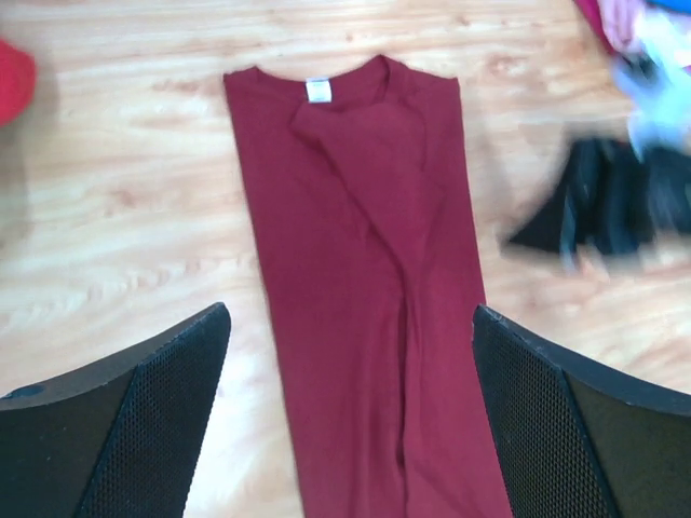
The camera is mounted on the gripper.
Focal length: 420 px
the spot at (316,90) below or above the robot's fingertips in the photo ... above
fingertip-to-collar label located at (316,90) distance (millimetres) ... 377
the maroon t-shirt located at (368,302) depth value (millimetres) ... 439
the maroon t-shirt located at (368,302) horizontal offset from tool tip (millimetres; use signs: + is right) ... +17
